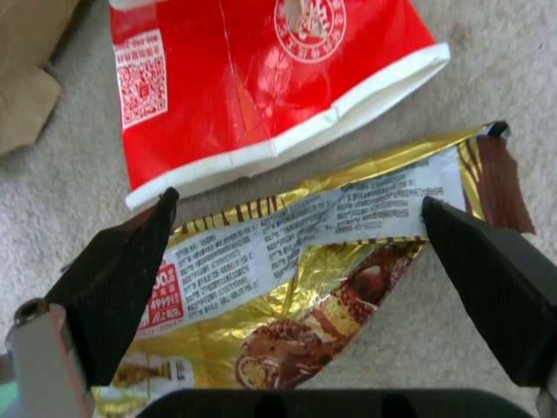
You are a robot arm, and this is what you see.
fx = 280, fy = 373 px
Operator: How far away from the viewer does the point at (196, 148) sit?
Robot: Approx. 14.8 centimetres.
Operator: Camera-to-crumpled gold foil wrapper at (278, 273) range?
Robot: Approx. 14.2 centimetres.
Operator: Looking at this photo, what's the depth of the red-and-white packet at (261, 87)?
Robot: Approx. 15.2 centimetres.
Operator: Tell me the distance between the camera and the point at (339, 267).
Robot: Approx. 13.9 centimetres.
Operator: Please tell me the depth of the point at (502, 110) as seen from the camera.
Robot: Approx. 15.2 centimetres.
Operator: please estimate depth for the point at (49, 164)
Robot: Approx. 17.5 centimetres.
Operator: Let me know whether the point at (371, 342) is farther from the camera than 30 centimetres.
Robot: Nope.
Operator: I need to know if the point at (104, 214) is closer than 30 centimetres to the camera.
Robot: Yep.
